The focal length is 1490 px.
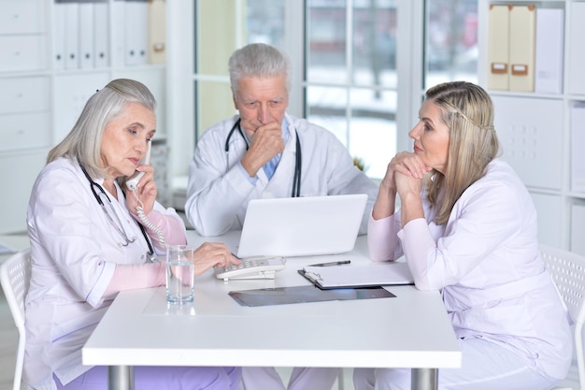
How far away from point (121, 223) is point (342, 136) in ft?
15.1

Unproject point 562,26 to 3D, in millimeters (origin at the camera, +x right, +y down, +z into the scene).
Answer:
(1090, -680, 6033)

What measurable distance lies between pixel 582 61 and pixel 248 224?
2.44 m

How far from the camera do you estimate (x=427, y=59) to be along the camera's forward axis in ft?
25.1

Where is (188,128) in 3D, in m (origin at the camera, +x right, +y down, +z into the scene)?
(-0.68, -0.43, 9.68)

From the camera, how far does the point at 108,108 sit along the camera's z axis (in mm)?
3842

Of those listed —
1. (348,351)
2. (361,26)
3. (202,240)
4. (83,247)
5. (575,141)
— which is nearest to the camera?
(348,351)

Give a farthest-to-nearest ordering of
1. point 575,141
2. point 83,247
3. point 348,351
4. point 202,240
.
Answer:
1. point 575,141
2. point 202,240
3. point 83,247
4. point 348,351

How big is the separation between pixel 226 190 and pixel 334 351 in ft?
5.95

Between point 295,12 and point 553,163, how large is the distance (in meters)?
2.63

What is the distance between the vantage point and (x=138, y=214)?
13.5ft

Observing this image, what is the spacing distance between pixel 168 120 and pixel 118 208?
222 inches

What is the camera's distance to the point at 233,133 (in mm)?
4985

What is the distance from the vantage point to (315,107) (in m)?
8.78

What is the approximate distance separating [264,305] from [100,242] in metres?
0.56

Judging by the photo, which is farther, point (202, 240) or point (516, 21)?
point (516, 21)

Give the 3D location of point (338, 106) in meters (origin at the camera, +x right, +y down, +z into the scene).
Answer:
(0.28, -0.54, 9.05)

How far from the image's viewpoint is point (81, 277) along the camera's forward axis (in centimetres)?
351

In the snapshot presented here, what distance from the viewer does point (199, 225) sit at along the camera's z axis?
4.63m

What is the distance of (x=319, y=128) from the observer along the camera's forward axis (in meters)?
5.18

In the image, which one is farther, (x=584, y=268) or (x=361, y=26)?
(x=361, y=26)

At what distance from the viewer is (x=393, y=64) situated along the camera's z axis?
1261 cm

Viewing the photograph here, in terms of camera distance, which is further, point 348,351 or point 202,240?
point 202,240
